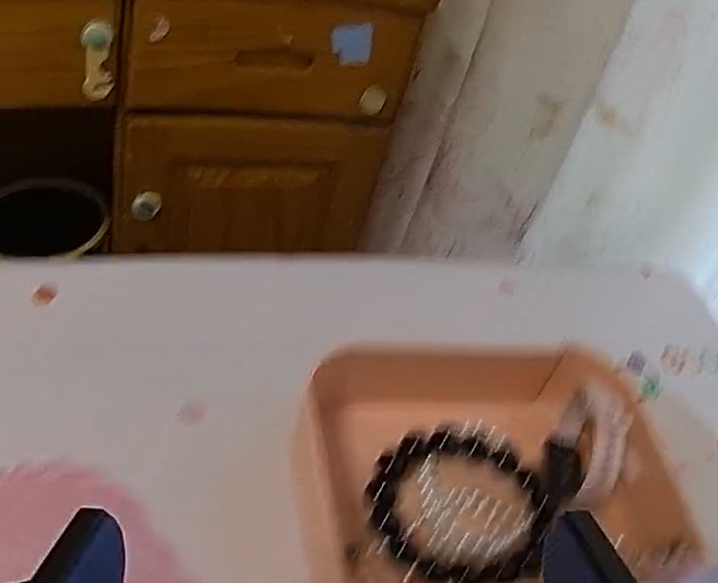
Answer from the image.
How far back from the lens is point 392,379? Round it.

0.33 m

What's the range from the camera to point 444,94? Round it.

0.76 m

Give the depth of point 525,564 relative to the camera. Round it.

0.28 m

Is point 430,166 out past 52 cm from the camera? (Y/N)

Y

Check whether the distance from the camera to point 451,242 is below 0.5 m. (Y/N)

N

